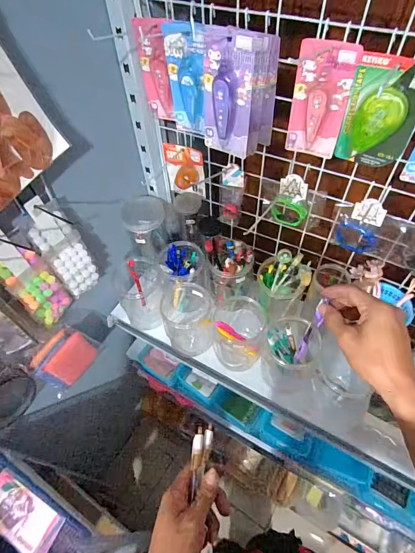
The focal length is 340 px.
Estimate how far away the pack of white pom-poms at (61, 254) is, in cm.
58.9
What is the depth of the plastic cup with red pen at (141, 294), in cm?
73.6
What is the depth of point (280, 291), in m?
0.654
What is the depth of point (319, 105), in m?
0.466
